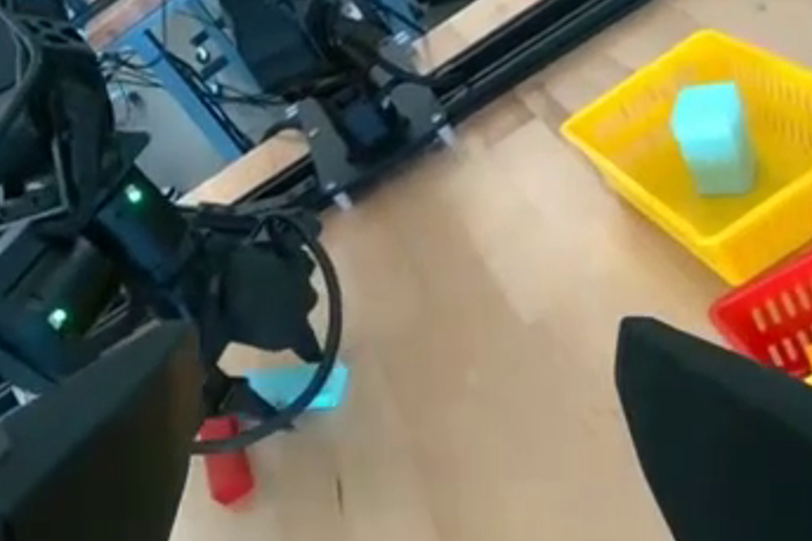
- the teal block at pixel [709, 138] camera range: 16.5 in
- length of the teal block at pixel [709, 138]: 2.6 in
